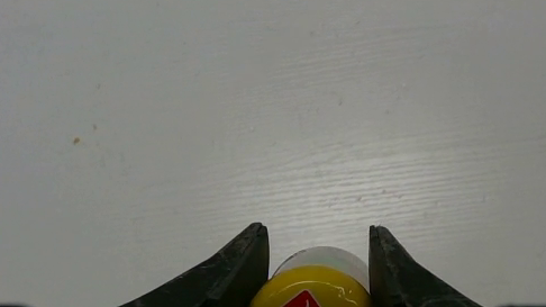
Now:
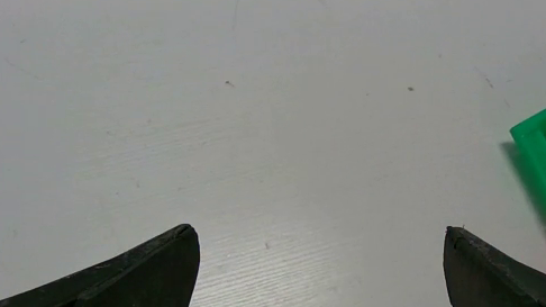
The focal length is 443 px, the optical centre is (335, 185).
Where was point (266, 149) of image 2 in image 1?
[498, 73]
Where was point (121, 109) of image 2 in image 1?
[328, 5]
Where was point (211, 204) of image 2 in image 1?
[424, 137]
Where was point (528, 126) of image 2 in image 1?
out of view
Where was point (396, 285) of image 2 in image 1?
out of view
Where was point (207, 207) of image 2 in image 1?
[419, 141]
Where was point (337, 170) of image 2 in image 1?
out of view
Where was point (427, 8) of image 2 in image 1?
out of view
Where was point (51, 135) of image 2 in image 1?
[251, 32]
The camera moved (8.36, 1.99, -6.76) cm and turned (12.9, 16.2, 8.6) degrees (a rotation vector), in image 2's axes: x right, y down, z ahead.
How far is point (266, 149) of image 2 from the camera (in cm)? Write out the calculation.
Match in image 1: (498, 73)
Lens distortion: small
Corrected for the turn = (498, 73) rotated by (-12.9, -16.2, -8.6) degrees = (353, 167)
Shift in x = 353 - 266 = 87 px
Pixels from centre = 353 - 335 = 18 px
Depth = (focal length * move right - pixels from centre * move ahead) / shift = (443 * 8.36 - 18 * (-6.76)) / 87 = (3703.48 - (-121.68)) / 87 = 3825.16 / 87 = 44.0 cm
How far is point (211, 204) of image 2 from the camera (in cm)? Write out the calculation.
Match in image 1: (424, 137)
Lens distortion: small
Corrected for the turn = (424, 137) rotated by (-12.9, -16.2, -8.6) degrees = (297, 234)
Shift in x = 297 - 211 = 86 px
Pixels from centre = 297 - 335 = -38 px
Depth = (focal length * move right - pixels from centre * move ahead) / shift = (443 * 8.36 - (-38) * (-6.76)) / 86 = (3703.48 - 256.88) / 86 = 3446.6 / 86 = 40.1 cm
